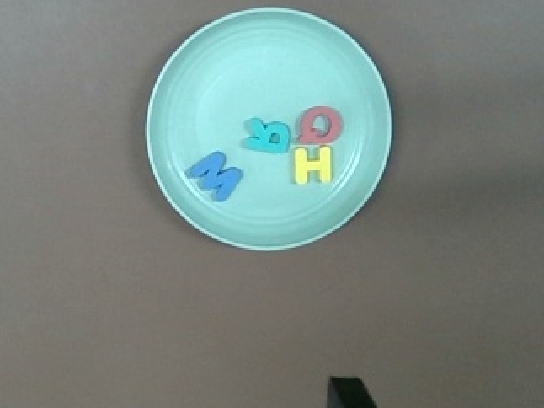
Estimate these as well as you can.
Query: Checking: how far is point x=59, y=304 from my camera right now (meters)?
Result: about 0.583 m
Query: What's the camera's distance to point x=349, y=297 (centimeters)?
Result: about 60.4 cm
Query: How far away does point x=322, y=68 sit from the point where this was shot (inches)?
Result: about 21.5 in
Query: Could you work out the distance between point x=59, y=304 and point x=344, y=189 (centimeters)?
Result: about 27.5 cm
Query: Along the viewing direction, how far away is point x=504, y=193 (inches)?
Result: about 23.3 in
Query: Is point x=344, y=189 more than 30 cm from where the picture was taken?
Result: yes
